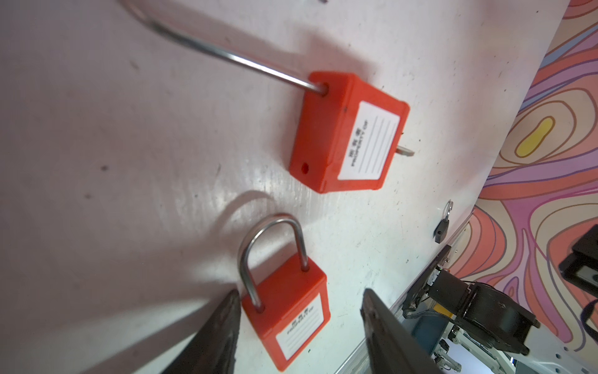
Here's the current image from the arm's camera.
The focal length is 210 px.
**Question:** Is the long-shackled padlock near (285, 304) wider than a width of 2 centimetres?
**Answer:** yes

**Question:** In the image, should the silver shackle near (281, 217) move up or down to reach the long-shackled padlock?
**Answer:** down

